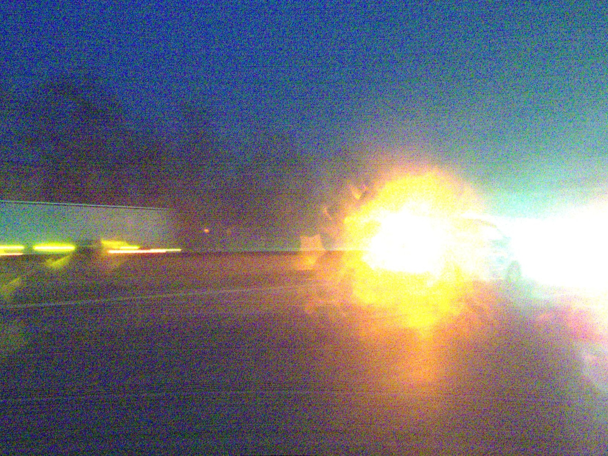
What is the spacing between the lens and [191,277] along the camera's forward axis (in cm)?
947

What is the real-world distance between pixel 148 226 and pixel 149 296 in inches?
866

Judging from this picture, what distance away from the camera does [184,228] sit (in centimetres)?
2963

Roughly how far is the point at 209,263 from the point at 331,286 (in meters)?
3.30

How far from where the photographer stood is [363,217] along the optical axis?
8943mm

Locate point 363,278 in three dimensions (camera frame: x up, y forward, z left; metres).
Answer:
(-1.13, 8.79, -1.38)

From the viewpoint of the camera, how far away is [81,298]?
7.50m

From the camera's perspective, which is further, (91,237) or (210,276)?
(91,237)

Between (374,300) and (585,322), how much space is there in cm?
365

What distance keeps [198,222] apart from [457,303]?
4430 cm

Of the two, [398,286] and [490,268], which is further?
[490,268]

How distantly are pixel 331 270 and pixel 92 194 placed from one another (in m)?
22.9

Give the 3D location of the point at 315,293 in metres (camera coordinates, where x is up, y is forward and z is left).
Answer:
(-1.52, 8.96, -0.26)

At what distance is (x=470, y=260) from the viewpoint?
10.6 m

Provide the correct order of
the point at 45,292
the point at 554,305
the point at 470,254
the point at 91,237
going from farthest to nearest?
1. the point at 91,237
2. the point at 470,254
3. the point at 554,305
4. the point at 45,292

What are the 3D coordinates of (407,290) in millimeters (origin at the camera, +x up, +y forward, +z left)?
(-1415, 8998, -2433)

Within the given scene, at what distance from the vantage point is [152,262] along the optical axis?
9109mm

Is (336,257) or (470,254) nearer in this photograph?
(336,257)

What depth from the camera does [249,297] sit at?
25.9 ft

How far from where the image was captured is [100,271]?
8.39 m

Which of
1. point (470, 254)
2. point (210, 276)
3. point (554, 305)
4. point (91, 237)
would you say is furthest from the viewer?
point (91, 237)

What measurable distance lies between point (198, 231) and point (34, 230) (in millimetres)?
25601

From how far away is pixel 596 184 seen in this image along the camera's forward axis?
49.1 m
